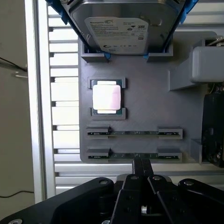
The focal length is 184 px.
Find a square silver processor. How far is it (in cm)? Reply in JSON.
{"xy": [106, 97], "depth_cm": 27.8}
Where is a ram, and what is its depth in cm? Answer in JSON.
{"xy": [134, 133], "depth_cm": 28.9}
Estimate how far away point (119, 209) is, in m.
0.075
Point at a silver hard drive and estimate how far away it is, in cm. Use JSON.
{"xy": [118, 28], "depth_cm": 18.6}
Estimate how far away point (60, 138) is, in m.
0.305
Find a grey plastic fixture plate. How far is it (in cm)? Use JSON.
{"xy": [141, 101], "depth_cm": 29.1}
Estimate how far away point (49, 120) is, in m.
0.303
